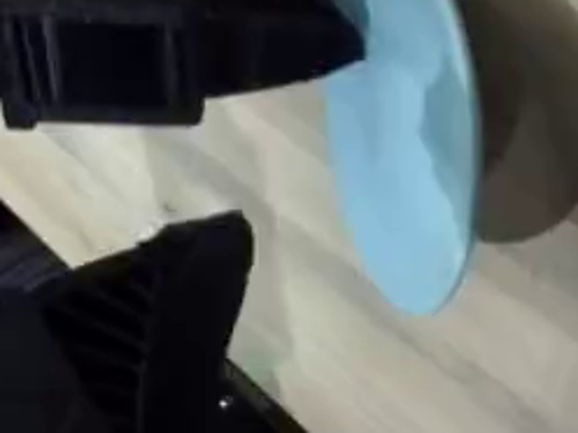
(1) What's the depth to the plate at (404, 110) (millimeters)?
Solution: 254 mm.
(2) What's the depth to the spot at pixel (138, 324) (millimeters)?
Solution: 167 mm.
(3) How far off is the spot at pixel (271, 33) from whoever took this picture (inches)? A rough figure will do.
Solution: 10 in.
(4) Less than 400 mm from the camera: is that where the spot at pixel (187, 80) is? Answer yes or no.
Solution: Yes.
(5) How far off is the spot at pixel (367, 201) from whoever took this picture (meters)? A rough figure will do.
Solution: 0.29 m.
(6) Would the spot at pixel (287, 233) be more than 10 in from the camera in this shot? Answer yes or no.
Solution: Yes.
